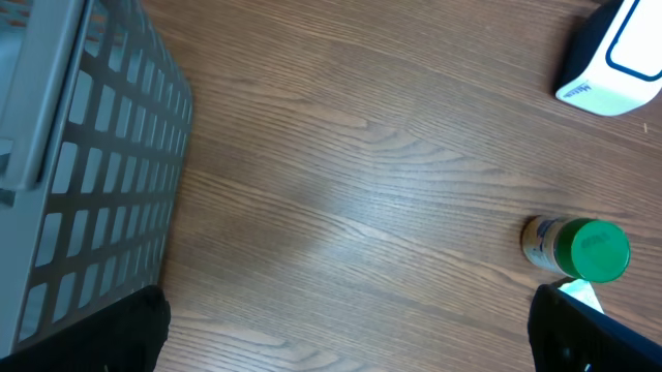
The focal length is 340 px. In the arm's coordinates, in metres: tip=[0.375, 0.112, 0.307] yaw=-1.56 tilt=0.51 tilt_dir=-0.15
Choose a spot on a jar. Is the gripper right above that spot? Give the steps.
Jar: pixel (577, 247)
Spot straight below the gripper: (308, 227)
Gap right in the picture ≈ 0.275 m
Gap up in the picture ≈ -0.014 m
Picture right, in the arm's axes = (cos(yaw), sin(yaw)) = (cos(-1.56), sin(-1.56)) = (0.011, -1.000)
Picture up, in the arm's axes = (-sin(yaw), cos(yaw)) = (1.000, 0.011)
Move = gap right × picture right + gap up × picture up = 0.275 × (0.011, -1.000) + (-0.014) × (1.000, 0.011) = (-0.011, -0.275) m
New position = tip + move = (0.375, 0.112) + (-0.011, -0.275) = (0.364, -0.163) m
Distance to move = √((-0.011)² + (-0.275)²) = 0.275 m
Lined up (within 0.02 m)? 0.275 ≥ 0.02, so no
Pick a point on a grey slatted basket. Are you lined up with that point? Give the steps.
Grey slatted basket: pixel (97, 99)
Spot straight below the gripper: (308, 227)
Gap right in the picture ≈ -0.114 m
Gap up in the picture ≈ 0.081 m
Picture right, in the arm's axes = (cos(yaw), sin(yaw)) = (cos(-1.56), sin(-1.56)) = (0.011, -1.000)
Picture up, in the arm's axes = (-sin(yaw), cos(yaw)) = (1.000, 0.011)
Move = gap right × picture right + gap up × picture up = -0.114 × (0.011, -1.000) + 0.081 × (1.000, 0.011) = (0.080, 0.115) m
New position = tip + move = (0.375, 0.112) + (0.080, 0.115) = (0.455, 0.227) m
Distance to move = √(0.080² + 0.115²) = 0.140 m
Lined up (within 0.02 m)? 0.140 ≥ 0.02, so no
